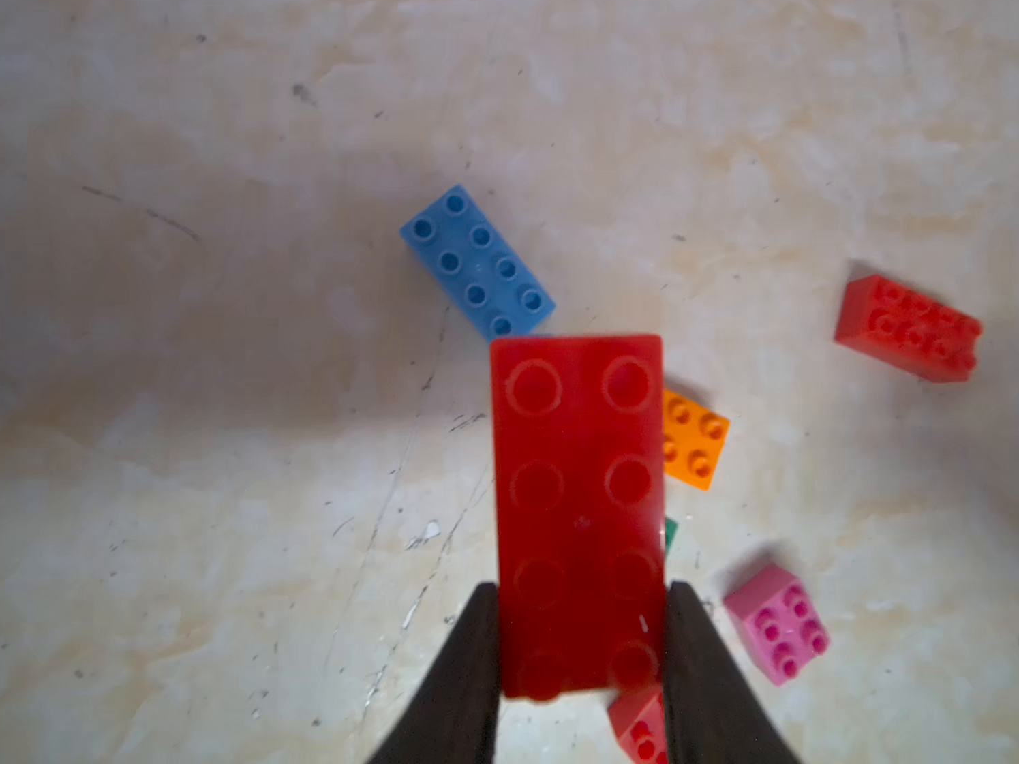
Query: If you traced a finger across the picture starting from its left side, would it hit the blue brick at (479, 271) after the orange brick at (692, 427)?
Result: no
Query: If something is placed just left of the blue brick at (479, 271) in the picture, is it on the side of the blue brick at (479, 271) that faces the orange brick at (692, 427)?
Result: no
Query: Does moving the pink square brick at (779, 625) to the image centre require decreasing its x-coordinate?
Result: yes
